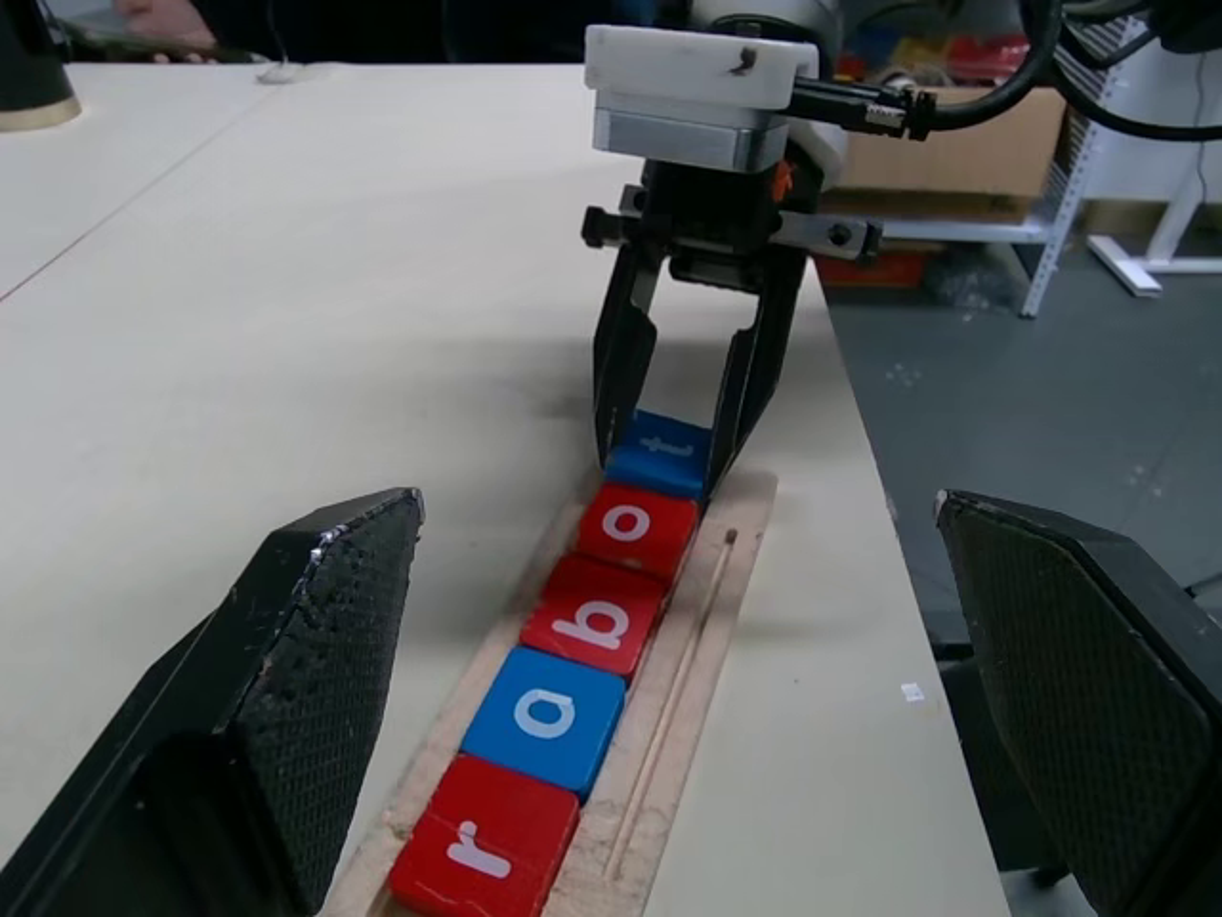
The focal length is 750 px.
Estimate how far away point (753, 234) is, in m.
0.220
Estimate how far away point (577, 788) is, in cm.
16.5
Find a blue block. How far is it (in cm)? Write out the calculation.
Position in the image: (545, 721)
Edge pixels: (488, 693), (607, 741)
Apparent size = √((607 − 488)² + (741 − 693)²) = 128 px
Actual size ≈ 3.1 cm
Depth = focal length × actual size / apparent size = 750 × 3.1 / 128 = 18.2 cm
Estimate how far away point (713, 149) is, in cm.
17.7
